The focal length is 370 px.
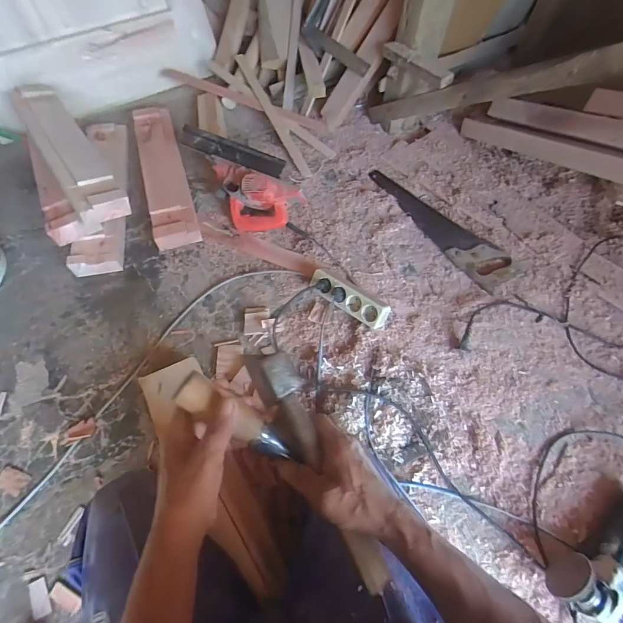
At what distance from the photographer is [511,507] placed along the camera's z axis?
70.6 cm

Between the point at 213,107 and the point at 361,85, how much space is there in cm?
47.4

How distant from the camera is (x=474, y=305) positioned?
0.917m

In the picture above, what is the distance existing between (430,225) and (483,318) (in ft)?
1.013

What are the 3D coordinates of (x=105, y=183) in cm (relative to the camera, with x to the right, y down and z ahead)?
(-50.1, -31.1, 90.0)

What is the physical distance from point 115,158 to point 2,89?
1.232 ft

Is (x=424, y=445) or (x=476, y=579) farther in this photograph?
(x=424, y=445)

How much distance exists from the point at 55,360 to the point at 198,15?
4.027 ft

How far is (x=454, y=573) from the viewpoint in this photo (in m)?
0.333

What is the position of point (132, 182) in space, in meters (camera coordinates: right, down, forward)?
(-0.537, -0.388, 1.108)

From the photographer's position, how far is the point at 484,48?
127.6cm

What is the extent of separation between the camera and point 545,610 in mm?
639

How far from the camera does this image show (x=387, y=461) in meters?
0.720

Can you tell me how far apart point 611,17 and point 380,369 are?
4.116 feet

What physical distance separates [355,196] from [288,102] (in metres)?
0.433

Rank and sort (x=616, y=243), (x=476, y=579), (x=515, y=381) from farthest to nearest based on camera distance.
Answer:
(x=616, y=243) → (x=515, y=381) → (x=476, y=579)

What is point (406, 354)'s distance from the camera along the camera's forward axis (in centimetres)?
83.5

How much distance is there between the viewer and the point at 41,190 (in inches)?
37.43

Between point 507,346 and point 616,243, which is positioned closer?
point 507,346

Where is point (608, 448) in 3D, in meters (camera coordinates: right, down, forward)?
(0.615, 0.284, 0.766)

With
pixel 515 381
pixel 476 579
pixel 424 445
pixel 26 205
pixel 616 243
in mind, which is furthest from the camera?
pixel 26 205

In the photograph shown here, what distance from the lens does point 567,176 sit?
1032 mm
